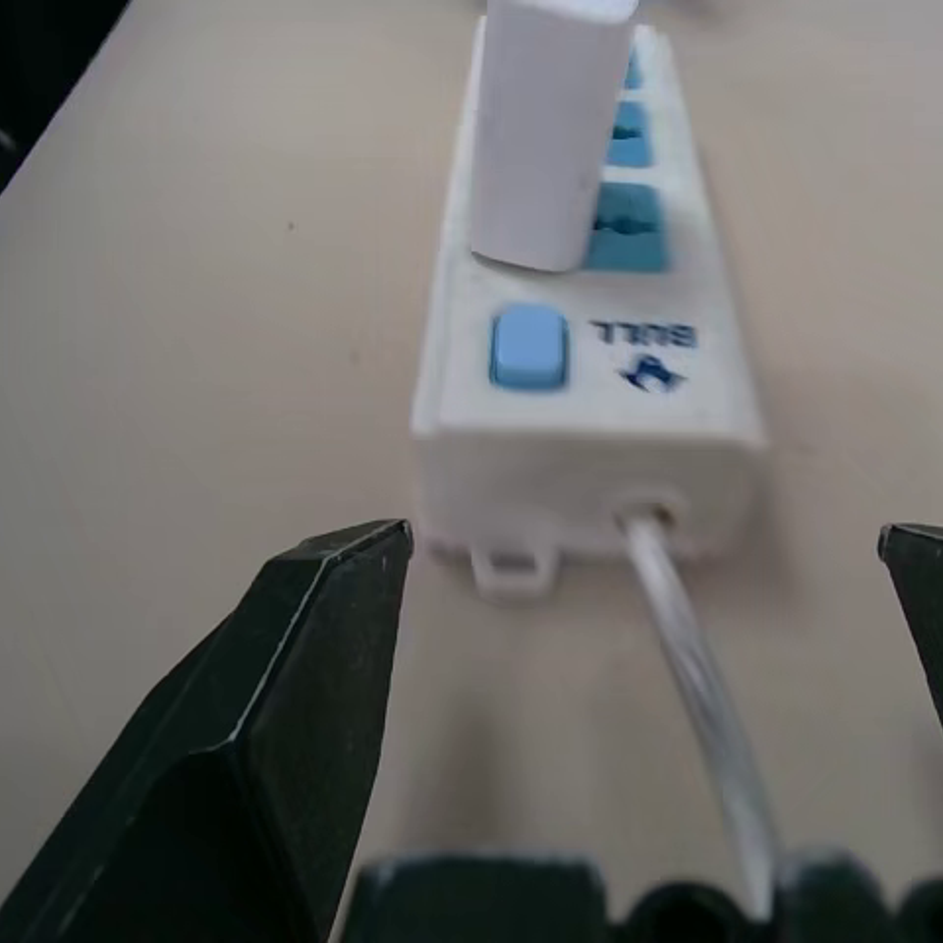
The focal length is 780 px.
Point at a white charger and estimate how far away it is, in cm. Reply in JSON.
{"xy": [586, 393], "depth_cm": 12.9}
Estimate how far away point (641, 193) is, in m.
0.173
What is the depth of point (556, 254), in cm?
14.6
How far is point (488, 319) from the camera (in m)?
0.138
